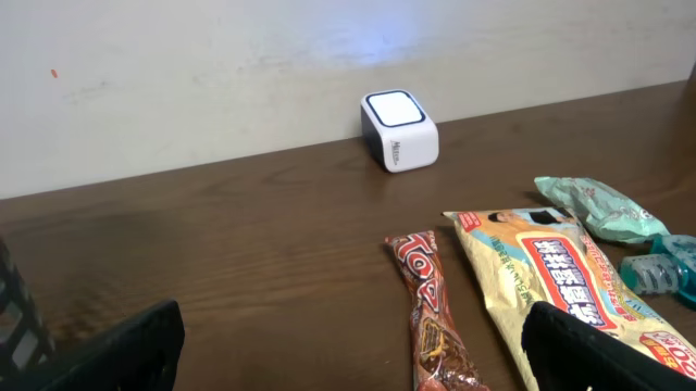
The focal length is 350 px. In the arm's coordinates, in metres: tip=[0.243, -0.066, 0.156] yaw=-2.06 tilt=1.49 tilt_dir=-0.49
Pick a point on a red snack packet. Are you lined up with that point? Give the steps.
Red snack packet: pixel (446, 370)
Spot straight below the gripper: below the image
Error right in the image ≈ 0.058 m
Error up in the image ≈ 0.077 m
Image right, in the arm's axes = (cos(yaw), sin(yaw)) = (cos(-2.06), sin(-2.06)) = (-0.470, -0.883)
Image up, in the arm's axes = (-sin(yaw), cos(yaw)) = (0.883, -0.470)
Move = error right × image right + error up × image up = 0.058 × (-0.470, -0.883) + 0.077 × (0.883, -0.470) = (0.041, -0.087) m
New position = tip + move = (0.243, -0.066) + (0.041, -0.087) = (0.284, -0.153) m
Length of the move = √(0.041² + (-0.087)²) = 0.096 m
Lined up (within 0.02 m)? 0.096 ≥ 0.02, so no
